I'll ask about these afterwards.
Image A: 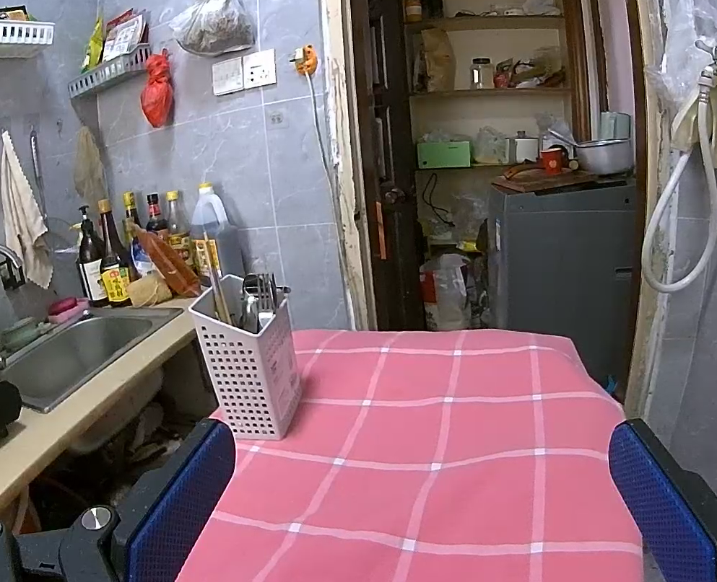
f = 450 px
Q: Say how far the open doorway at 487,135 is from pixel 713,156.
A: 154 cm
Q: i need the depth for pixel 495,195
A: 140 cm
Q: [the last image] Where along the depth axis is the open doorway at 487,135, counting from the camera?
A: 205 cm
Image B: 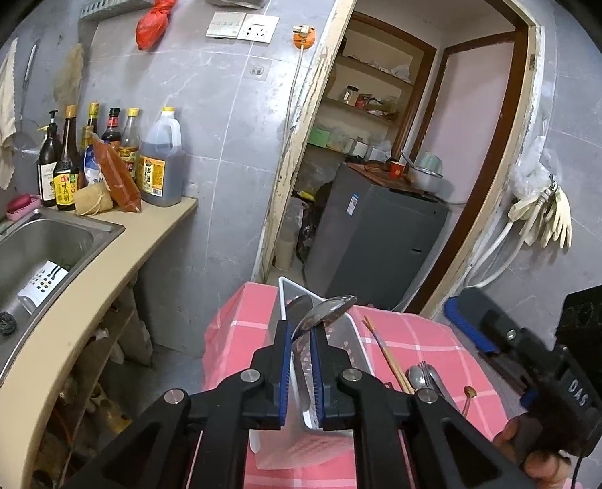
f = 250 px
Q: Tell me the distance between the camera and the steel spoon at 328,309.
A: 12 cm
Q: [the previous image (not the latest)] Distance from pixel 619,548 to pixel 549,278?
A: 111 cm
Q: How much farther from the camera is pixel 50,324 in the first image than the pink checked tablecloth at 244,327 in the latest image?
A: 57 cm
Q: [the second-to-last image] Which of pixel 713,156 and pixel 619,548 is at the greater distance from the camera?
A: pixel 713,156
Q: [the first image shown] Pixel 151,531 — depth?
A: 7 cm
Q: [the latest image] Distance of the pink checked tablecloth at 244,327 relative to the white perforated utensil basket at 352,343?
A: 20 cm
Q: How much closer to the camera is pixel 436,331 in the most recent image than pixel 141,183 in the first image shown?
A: 71 cm
